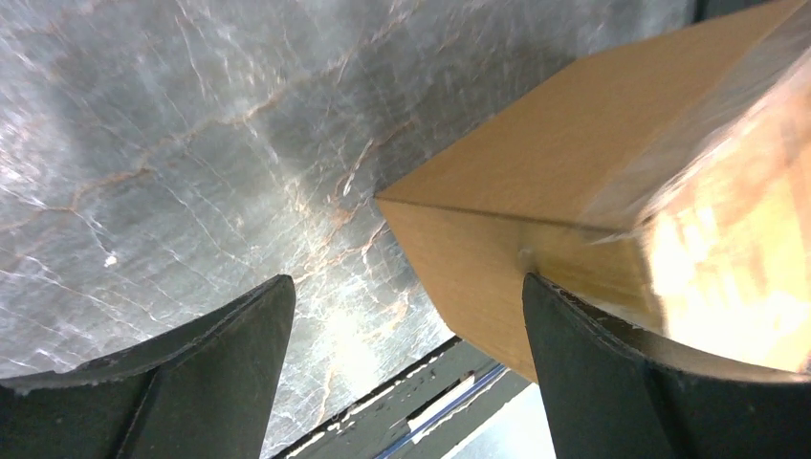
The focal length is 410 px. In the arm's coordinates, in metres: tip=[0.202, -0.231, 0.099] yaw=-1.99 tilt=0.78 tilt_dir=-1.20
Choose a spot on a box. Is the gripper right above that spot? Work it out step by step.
Box: at (626, 186)
Going straight down, the gripper lands at: (310, 216)
Error right in the image ≈ 0.044 m
Error up in the image ≈ 0.039 m
Image right, in the arm's axes = (cos(yaw), sin(yaw)) = (cos(-1.99), sin(-1.99)) = (-0.407, -0.913)
Image up, in the arm's axes = (-sin(yaw), cos(yaw)) = (0.913, -0.407)
Move = error right · image right + error up · image up = 0.044 · (-0.407, -0.913) + 0.039 · (0.913, -0.407) = (0.018, -0.056) m
Target = tip + move = (0.202, -0.231) + (0.018, -0.056) = (0.220, -0.287) m
Distance to move = √(0.018² + (-0.056)²) = 0.059 m
Lined up (within 0.02 m)? 0.059 ≥ 0.02, so no
